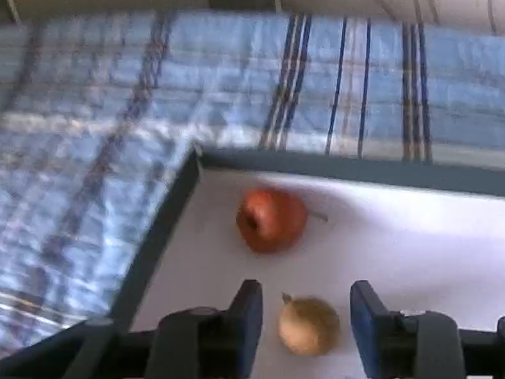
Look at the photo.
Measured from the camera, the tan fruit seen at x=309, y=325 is 7.0 in away.
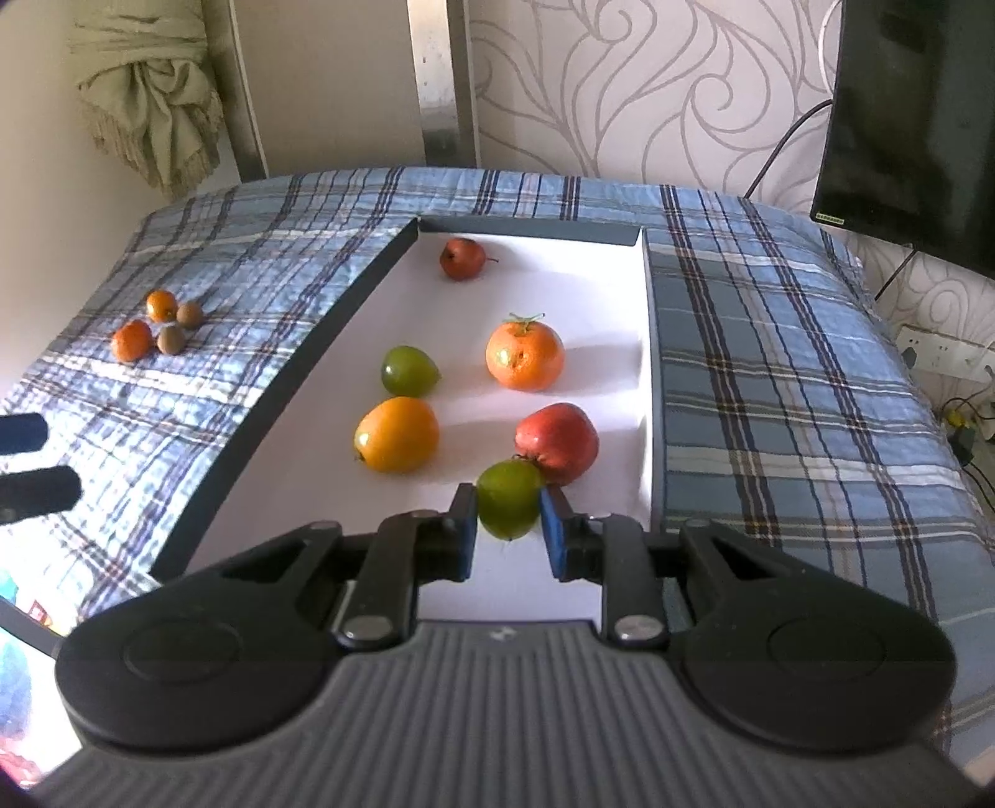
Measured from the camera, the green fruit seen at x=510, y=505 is 5.3 in away.
